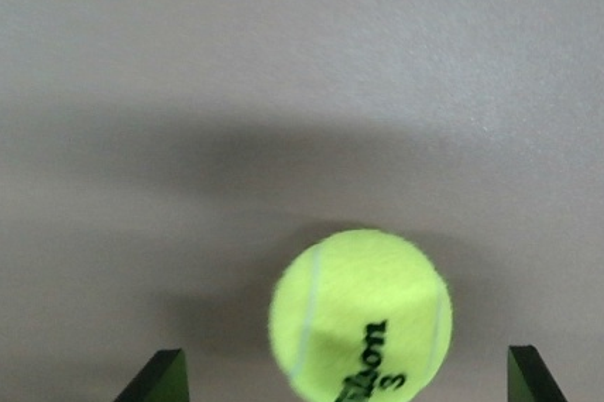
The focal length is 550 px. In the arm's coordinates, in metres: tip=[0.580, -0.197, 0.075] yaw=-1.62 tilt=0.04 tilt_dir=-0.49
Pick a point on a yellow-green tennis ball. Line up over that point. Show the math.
Yellow-green tennis ball: at (360, 316)
Spot straight below the gripper: (351, 329)
Gap right in the image ≈ 0.003 m
Gap up in the image ≈ 0.004 m
Image right, in the arm's axes = (cos(yaw), sin(yaw)) = (cos(-1.62), sin(-1.62)) = (-0.049, -0.999)
Image up, in the arm's axes = (-sin(yaw), cos(yaw)) = (0.999, -0.049)
Move = gap right · image right + gap up · image up = 0.003 · (-0.049, -0.999) + 0.004 · (0.999, -0.049) = (0.004, -0.003) m
New position = tip + move = (0.580, -0.197) + (0.004, -0.003) = (0.584, -0.200) m
Distance to move = √(0.004² + (-0.003)²) = 0.005 m
Lined up before the move (within 0.02 m)? 0.005 < 0.02, so yes
